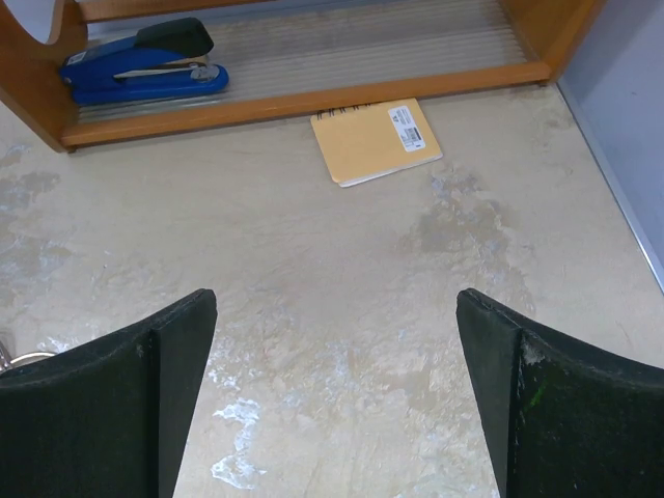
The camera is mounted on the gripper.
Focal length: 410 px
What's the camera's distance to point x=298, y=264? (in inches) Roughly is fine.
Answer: Maybe 14in.
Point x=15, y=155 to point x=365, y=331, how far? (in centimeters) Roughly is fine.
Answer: It's about 38cm.
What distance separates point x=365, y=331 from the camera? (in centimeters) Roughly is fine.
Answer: That's 32cm.
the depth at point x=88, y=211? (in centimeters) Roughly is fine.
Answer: Somewhere near 37cm.
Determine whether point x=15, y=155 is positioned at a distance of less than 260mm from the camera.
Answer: no
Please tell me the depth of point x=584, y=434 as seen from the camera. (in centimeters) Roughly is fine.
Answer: That's 7cm.
